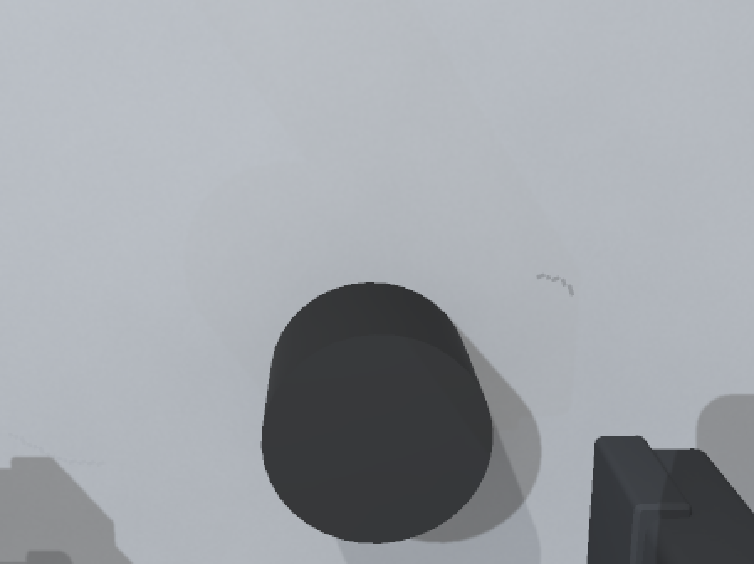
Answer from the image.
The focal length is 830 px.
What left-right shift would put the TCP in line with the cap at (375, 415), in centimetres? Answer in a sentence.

Centering the tool tip on the cap at (375, 415) calls for a sideways translation of 1.4 cm right.

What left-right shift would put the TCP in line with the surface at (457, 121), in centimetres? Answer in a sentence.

Centering the tool tip on the surface at (457, 121) calls for a sideways translation of 2.5 cm right.

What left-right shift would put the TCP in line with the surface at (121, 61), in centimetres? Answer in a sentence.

Centering the tool tip on the surface at (121, 61) calls for a sideways translation of 1.9 cm left.

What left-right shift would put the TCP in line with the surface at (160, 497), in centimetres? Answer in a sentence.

Centering the tool tip on the surface at (160, 497) calls for a sideways translation of 1.7 cm left.

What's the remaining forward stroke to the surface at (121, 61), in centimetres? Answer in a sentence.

The approach-axis offset between the TCP and the surface at (121, 61) is 1.6 cm.

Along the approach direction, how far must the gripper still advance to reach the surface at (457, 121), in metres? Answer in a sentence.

The forward distance from the fingertips along the gripper's axis to the surface at (457, 121) is 0.017 m.

